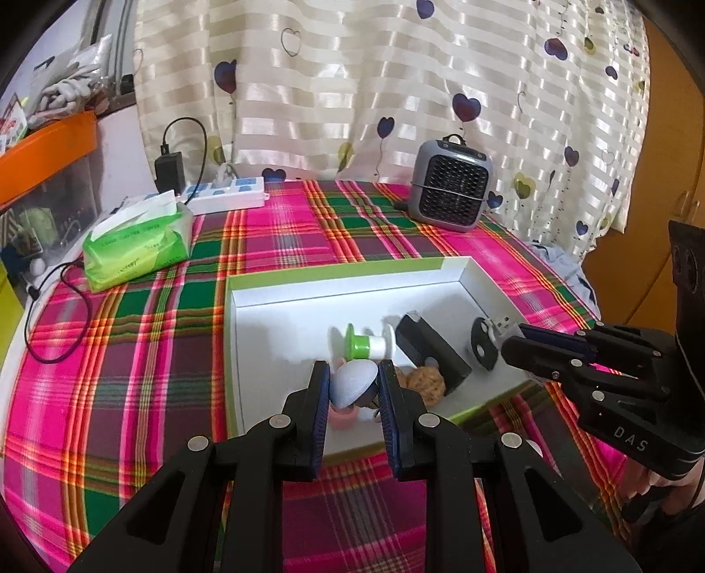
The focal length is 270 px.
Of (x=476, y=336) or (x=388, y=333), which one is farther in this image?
(x=476, y=336)

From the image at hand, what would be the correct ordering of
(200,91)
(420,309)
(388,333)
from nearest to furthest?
(388,333), (420,309), (200,91)

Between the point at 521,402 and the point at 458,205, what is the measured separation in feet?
0.96

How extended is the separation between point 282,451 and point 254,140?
0.47m

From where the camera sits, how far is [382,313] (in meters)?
0.24

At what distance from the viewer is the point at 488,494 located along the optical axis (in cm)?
6.0

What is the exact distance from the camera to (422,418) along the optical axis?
0.08 m

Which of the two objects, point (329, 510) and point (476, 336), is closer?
point (329, 510)

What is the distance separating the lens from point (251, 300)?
223 millimetres

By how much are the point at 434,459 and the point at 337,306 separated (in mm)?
185

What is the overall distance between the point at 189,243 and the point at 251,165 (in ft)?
0.81

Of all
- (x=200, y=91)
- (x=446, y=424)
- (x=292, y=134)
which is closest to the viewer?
(x=446, y=424)

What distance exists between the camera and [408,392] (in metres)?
0.10

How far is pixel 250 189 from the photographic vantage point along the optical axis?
1.201ft

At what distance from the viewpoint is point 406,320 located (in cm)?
20.6

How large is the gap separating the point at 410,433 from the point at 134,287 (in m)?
0.30

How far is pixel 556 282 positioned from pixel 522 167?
0.40 meters

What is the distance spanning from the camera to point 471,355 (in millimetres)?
221

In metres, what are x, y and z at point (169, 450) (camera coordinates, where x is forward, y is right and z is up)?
(0.126, -0.119, -0.098)

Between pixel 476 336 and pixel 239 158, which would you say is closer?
pixel 476 336

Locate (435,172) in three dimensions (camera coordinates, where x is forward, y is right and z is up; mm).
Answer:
(346, 118, 181)

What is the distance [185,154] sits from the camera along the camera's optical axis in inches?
14.25

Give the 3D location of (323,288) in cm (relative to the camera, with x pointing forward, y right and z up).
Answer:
(24.0, -2.6, 1.0)
